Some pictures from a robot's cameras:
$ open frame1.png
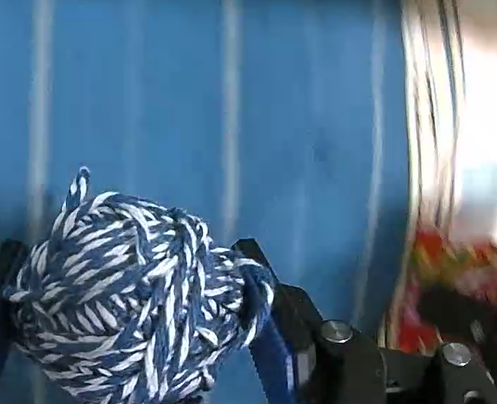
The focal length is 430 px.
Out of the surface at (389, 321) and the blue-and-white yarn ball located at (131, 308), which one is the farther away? surface at (389, 321)
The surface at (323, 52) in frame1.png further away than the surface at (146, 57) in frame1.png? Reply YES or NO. YES
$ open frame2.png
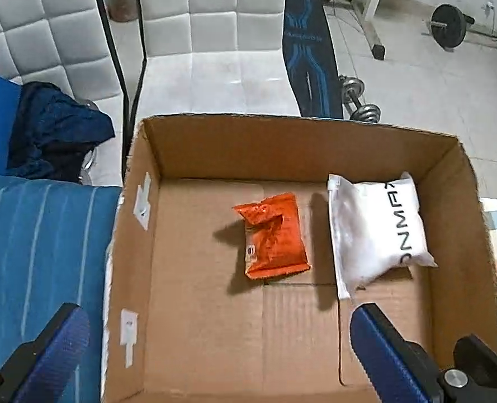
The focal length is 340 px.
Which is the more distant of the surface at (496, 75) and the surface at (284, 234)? surface at (496, 75)
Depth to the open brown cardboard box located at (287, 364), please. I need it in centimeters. 32.9
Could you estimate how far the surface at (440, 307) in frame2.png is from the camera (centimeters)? 33.9
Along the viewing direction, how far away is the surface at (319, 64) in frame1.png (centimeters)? 17.0
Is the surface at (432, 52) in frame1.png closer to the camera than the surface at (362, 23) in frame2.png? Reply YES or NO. YES
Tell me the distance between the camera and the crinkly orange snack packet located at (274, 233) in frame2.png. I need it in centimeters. 33.3
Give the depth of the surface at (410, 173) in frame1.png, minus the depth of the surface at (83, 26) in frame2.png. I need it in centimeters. -49.0
